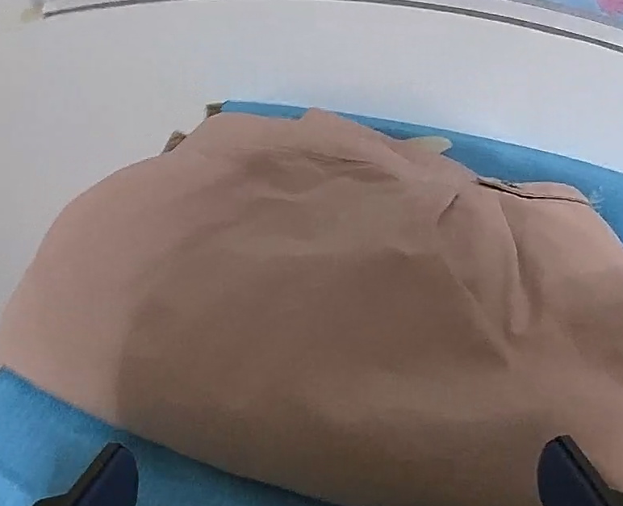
How far is the folded tan garment seen at (350, 315) from where the picture was taken? Use centimeters. Leave out the unit. 17.4
how far is the surface at (396, 188) from the surface at (455, 390) in real life
Use centimeters. Leave out the unit. 13.8
How far back from the lens is the surface at (587, 431)? Use centimeters. Leave out the unit. 14.2
